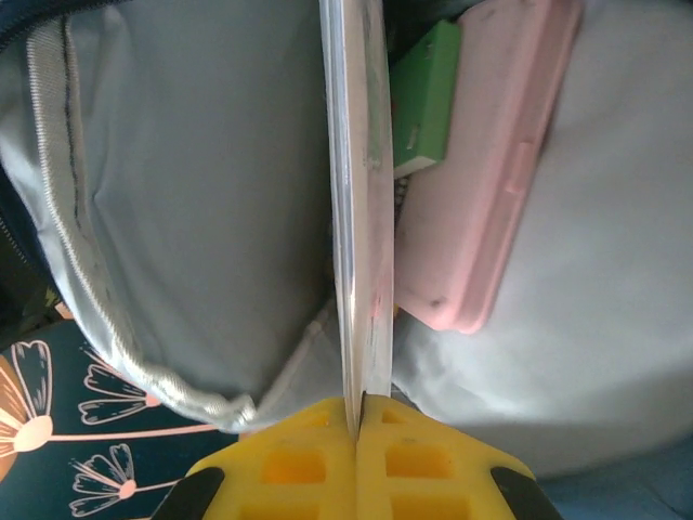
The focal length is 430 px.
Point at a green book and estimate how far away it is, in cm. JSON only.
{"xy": [425, 76], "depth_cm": 28.5}
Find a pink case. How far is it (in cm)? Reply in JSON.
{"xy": [462, 205], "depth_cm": 25.6}
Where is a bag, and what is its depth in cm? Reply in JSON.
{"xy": [165, 156], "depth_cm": 17.5}
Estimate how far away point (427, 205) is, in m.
0.291
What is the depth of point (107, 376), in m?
0.650
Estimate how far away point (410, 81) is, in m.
0.302
